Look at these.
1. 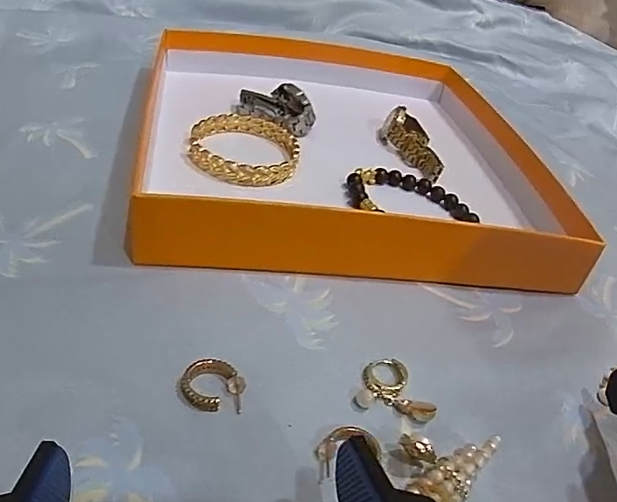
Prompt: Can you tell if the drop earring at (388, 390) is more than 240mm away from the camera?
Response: no

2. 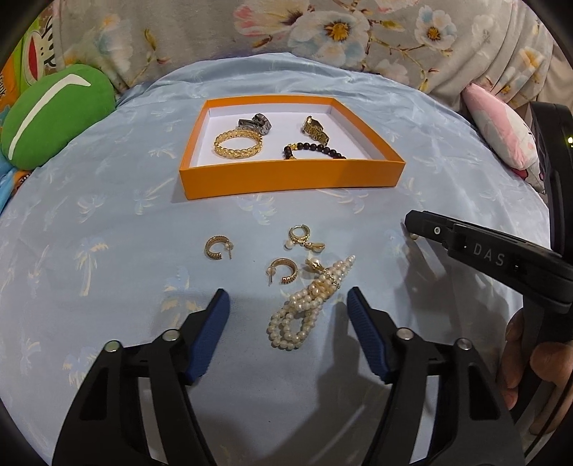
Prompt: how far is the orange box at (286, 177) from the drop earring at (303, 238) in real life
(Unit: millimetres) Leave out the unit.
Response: 56

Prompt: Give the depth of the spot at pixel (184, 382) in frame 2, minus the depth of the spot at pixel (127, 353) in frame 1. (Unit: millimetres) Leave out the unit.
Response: -102

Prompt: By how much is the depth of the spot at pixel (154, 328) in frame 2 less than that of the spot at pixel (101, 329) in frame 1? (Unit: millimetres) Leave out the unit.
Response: 59

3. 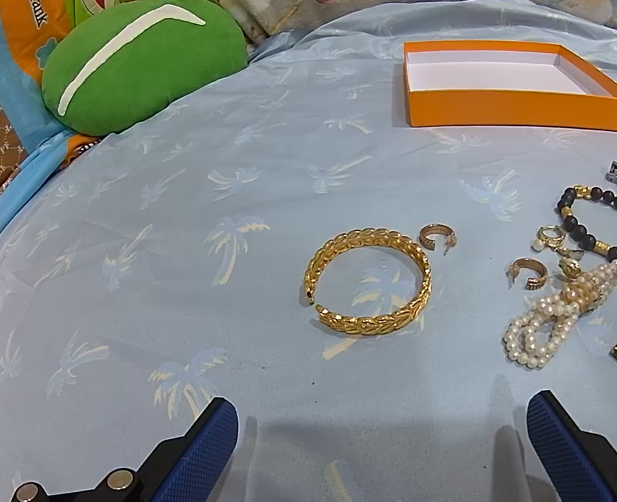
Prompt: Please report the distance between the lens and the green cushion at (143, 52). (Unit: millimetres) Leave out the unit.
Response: 503

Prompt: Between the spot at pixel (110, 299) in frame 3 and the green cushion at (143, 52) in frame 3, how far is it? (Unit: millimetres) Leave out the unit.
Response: 468

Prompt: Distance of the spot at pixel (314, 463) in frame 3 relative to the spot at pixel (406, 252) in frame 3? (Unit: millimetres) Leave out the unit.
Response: 106

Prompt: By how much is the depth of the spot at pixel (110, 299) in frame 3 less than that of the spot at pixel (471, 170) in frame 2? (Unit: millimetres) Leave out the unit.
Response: 68

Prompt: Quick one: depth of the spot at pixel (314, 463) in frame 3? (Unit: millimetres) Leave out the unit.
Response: 116

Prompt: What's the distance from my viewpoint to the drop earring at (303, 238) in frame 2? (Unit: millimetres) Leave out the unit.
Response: 154

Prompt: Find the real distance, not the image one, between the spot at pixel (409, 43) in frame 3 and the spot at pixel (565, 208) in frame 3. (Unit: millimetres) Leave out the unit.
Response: 337

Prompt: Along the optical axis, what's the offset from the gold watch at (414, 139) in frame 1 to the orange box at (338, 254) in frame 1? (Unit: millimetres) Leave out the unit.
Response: -96

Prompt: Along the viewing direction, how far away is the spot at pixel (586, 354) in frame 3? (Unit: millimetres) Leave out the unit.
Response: 115

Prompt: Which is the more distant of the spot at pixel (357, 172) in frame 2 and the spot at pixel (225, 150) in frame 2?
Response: spot at pixel (225, 150) in frame 2

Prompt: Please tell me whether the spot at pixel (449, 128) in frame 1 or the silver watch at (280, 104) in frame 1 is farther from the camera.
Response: spot at pixel (449, 128) in frame 1

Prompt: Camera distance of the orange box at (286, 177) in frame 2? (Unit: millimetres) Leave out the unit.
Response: 177

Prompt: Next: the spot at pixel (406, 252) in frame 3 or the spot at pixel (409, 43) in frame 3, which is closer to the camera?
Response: spot at pixel (406, 252) in frame 3

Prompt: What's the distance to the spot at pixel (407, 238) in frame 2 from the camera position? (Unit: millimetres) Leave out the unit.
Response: 164

